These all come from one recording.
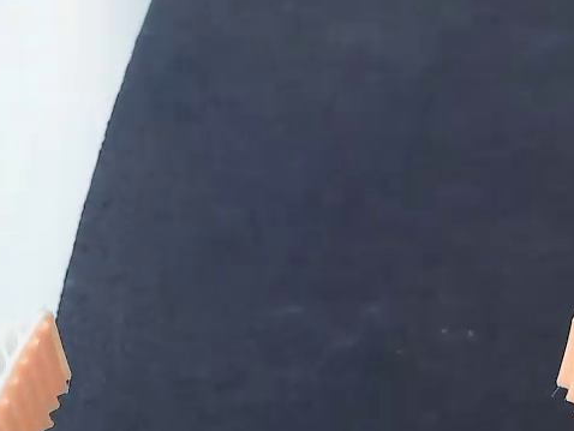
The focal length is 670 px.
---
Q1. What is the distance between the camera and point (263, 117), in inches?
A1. 24.1 in

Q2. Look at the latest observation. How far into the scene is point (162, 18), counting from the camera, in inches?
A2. 29.1 in

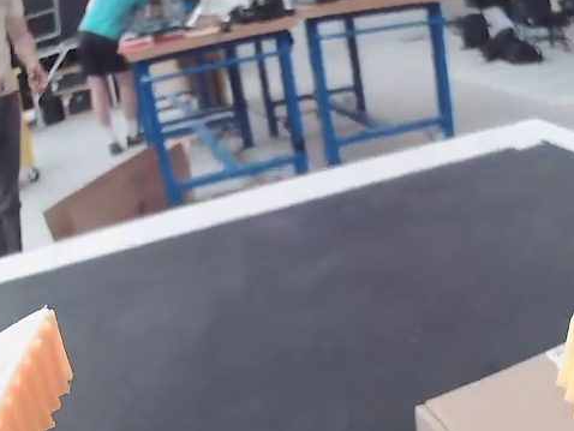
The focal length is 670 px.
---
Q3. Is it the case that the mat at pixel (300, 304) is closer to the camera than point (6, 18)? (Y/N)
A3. Y

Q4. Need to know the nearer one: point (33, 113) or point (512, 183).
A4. Point (512, 183)

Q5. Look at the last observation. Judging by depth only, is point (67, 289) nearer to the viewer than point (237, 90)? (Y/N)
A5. Y

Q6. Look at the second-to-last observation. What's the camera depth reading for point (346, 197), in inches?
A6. 21.4 in

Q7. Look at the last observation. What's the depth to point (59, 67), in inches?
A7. 287.6 in

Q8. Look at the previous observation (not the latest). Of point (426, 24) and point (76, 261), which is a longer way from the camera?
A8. Point (426, 24)

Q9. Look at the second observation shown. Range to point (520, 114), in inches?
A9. 175.6 in

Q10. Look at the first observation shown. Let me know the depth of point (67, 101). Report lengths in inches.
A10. 25.9 in

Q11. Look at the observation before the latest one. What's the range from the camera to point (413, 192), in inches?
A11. 21.4 in

